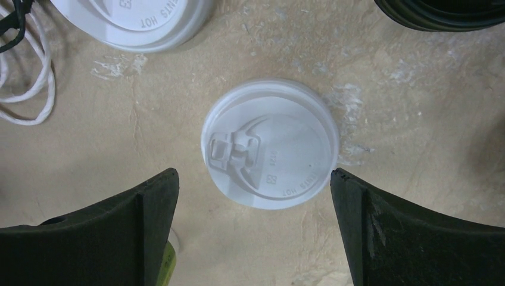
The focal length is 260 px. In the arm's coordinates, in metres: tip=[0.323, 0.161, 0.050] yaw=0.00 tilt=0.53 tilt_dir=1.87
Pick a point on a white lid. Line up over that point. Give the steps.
White lid: pixel (270, 131)
Spot straight below the gripper: (258, 163)
Error right in the image ≈ 0.007 m
Error up in the image ≈ 0.021 m
Image right, in the arm's axes = (cos(yaw), sin(yaw)) = (cos(0.00), sin(0.00)) = (1.000, 0.000)
Image up, in the arm's axes = (-sin(yaw), cos(yaw)) = (0.000, 1.000)
Move = error right × image right + error up × image up = 0.007 × (1.000, 0.000) + 0.021 × (0.000, 1.000) = (0.007, 0.021) m
Goal = tip + move = (0.323, 0.161) + (0.007, 0.021) = (0.330, 0.182) m
Distance to move = √(0.007² + 0.021²) = 0.022 m
Lined up already (within 0.02 m)? 0.022 ≥ 0.02, so no
